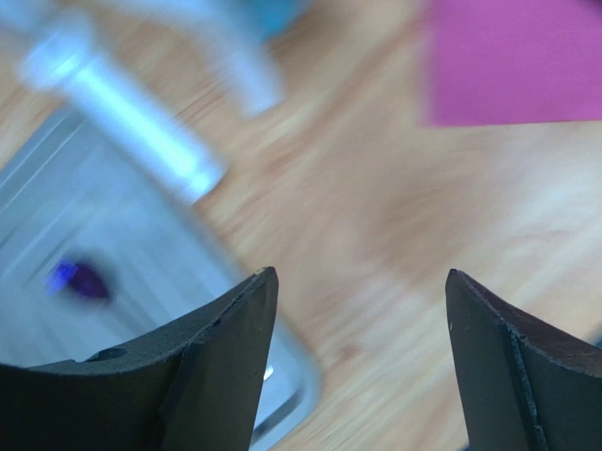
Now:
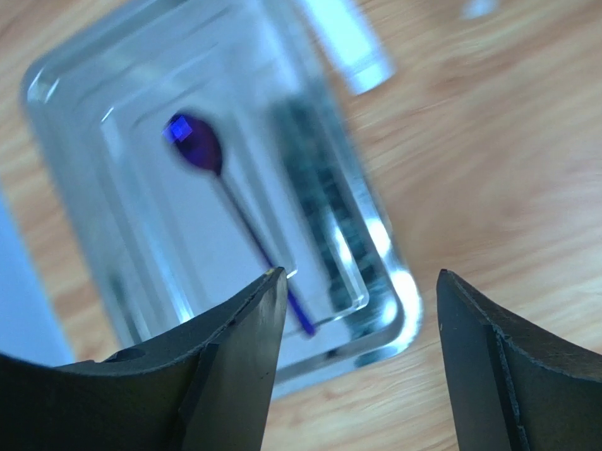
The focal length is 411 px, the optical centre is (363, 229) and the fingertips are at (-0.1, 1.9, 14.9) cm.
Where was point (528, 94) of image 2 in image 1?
[343, 153]
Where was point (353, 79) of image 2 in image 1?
[189, 188]
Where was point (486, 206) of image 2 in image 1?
[340, 258]
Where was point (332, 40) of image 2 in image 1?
[165, 161]
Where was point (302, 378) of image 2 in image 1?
out of view
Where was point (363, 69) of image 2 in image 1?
[197, 176]
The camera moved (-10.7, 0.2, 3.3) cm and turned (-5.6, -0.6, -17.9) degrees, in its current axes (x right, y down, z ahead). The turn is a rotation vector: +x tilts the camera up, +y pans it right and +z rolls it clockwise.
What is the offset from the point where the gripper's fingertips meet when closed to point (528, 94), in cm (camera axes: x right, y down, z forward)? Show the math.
Same point in image 1: (343, 153)
Lens distortion: small
Without the rotation = (343, 153) rotated by (5.6, 0.6, 17.9) degrees = (378, 109)
Shift in x = 378 - 528 = -150 px
Pixels from centre = 378 - 363 = 15 px
Depth = (focal length * move right - pixels from centre * move ahead) / shift = (411 * (-10.7) - 15 * 3.3) / (-150) = (-4397.7 - 49.5) / (-150) = -4447.2 / (-150) = 29.6 cm
Right of the camera = (x - centre x) * depth / focal length = (528 - 363) * 29.6 / 411 = 11.9 cm
Down from the camera = (y - centre y) * depth / focal length = (94 - 229) * 29.6 / 411 = -9.7 cm
From the fingertips = (right, down, depth) - fingertips = (11.9, -9.7, 29.6) - (-0.1, 1.9, 14.9) = (12.0, -11.6, 14.7) cm
Would the fingertips close on that exact spot? no
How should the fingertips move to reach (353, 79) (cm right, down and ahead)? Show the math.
Same point in image 1: (189, 188)
Lens distortion: small
Without the rotation = (189, 188) rotated by (5.6, 0.6, 17.9) degrees = (218, 96)
Shift in x = 218 - 353 = -135 px
Pixels from centre = 218 - 363 = -145 px
Depth = (focal length * move right - pixels from centre * move ahead) / shift = (411 * (-10.7) - (-145) * 3.3) / (-135) = (-4397.7 - (-478.5)) / (-135) = -3919.2 / (-135) = 29.0 cm
Right of the camera = (x - centre x) * depth / focal length = (353 - 363) * 29.0 / 411 = -0.7 cm
Down from the camera = (y - centre y) * depth / focal length = (79 - 229) * 29.0 / 411 = -10.6 cm
From the fingertips = (right, down, depth) - fingertips = (-0.7, -10.6, 29.0) - (-0.1, 1.9, 14.9) = (-0.6, -12.5, 14.1) cm
Would the fingertips close on that exact spot? no
